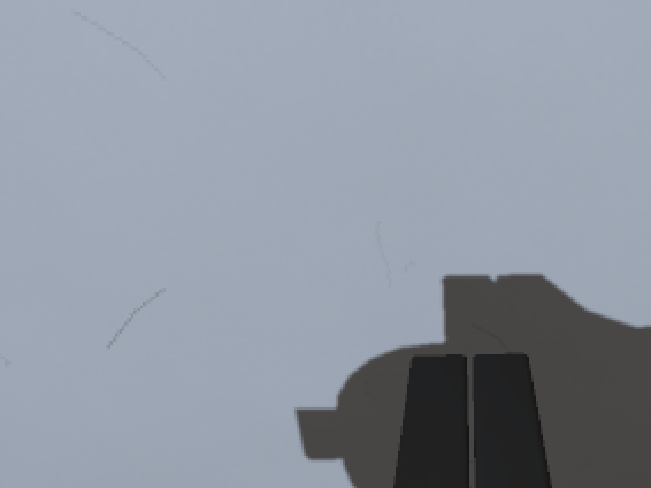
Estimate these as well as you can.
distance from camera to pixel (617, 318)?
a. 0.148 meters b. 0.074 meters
a

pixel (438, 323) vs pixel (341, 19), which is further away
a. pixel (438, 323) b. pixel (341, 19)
a

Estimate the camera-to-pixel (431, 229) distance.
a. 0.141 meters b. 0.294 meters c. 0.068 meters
a

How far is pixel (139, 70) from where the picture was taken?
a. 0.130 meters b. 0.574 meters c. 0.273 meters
a

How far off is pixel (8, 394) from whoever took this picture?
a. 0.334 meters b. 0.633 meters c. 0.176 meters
c

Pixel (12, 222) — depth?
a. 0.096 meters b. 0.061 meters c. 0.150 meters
c

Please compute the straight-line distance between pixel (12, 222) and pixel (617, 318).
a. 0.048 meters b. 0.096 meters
b

